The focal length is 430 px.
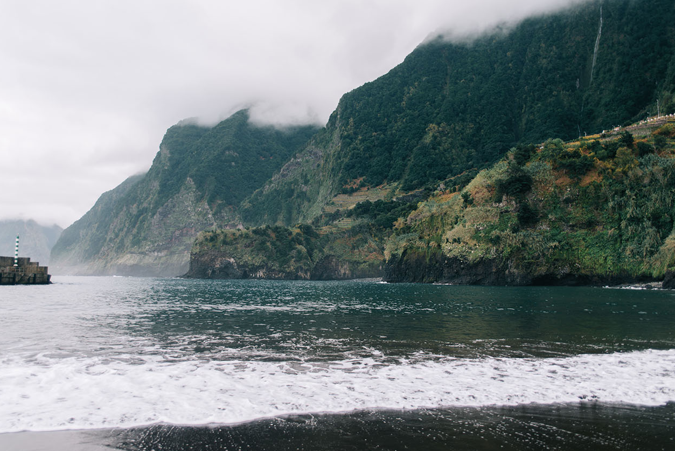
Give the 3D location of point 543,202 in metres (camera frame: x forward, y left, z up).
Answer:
(75.32, -35.24, 3.97)

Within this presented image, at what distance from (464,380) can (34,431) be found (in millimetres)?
9502

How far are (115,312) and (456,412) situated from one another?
2616cm

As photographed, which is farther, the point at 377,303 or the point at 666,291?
the point at 666,291

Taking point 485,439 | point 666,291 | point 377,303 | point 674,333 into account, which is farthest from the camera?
point 666,291

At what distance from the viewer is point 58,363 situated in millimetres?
12436

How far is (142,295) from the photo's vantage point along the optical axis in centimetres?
5051

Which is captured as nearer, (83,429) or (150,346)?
(83,429)

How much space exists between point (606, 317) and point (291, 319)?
18.1 m

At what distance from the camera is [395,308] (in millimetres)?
31603

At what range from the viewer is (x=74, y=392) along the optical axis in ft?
32.1

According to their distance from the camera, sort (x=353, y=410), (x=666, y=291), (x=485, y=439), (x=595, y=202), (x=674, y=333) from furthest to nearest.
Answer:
(x=595, y=202)
(x=666, y=291)
(x=674, y=333)
(x=353, y=410)
(x=485, y=439)

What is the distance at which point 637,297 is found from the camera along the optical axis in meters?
41.8

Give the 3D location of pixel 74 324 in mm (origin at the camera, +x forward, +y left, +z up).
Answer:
(21600, 13487, -5066)

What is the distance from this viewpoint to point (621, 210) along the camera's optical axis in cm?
6707

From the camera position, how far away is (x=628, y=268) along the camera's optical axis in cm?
6386

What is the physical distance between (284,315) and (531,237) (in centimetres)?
5834

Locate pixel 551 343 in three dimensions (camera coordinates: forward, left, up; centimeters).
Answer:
(1669, -806, -445)

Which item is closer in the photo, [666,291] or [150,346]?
[150,346]

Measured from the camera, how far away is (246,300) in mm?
42303

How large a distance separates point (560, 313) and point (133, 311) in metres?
28.4

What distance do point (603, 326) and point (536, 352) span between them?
9.26 meters

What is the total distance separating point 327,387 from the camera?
412 inches
